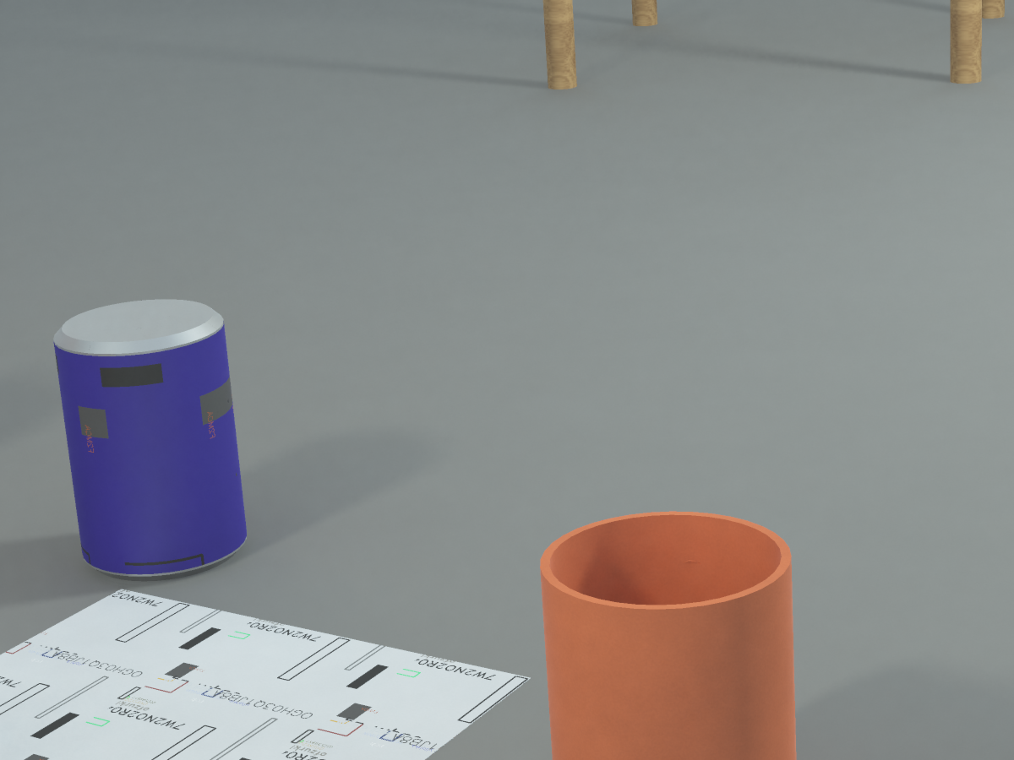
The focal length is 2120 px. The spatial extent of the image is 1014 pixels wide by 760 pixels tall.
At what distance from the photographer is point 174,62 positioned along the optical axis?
2340 mm

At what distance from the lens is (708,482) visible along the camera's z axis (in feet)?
3.295

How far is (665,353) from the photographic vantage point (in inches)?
47.38

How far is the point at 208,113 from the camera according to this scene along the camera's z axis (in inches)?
79.79

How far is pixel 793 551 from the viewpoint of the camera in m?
0.919

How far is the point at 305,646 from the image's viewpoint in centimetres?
85.7

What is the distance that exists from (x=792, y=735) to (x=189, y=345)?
355 millimetres

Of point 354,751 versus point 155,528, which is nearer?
point 354,751

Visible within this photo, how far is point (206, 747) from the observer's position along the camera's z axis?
0.778 meters

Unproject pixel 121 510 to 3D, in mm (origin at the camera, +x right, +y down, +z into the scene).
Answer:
(-167, 57, 920)

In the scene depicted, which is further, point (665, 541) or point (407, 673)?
point (407, 673)

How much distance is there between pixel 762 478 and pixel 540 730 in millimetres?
268

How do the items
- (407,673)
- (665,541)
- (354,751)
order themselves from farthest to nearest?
(407,673) → (354,751) → (665,541)

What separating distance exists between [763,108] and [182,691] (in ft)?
3.821

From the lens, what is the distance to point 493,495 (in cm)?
100.7

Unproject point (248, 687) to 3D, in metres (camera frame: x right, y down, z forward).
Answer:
(-0.100, 0.119, 0.824)

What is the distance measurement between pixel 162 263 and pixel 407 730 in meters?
0.757

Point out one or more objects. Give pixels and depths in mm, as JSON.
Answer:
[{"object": "can", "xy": [151, 438], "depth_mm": 909}]
